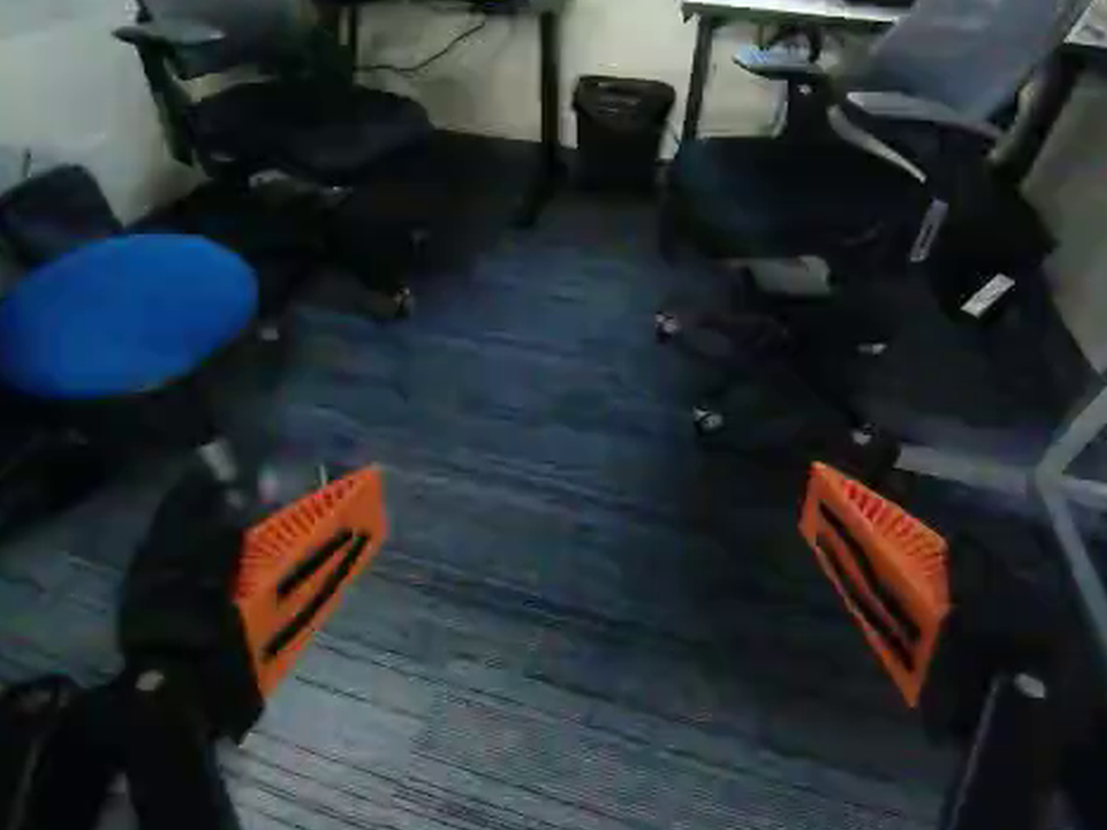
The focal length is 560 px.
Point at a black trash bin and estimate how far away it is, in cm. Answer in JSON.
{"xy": [620, 114], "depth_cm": 207.2}
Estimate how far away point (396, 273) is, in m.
1.800
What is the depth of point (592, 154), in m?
2.195
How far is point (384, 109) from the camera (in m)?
1.470
